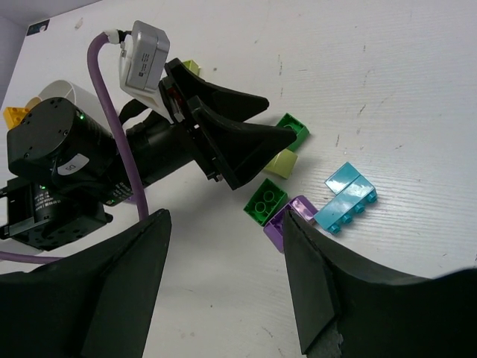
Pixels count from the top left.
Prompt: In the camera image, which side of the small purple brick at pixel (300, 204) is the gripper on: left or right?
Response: left

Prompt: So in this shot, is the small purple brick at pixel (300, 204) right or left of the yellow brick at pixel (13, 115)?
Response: right

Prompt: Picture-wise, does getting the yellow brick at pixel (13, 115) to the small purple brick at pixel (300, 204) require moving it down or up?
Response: down

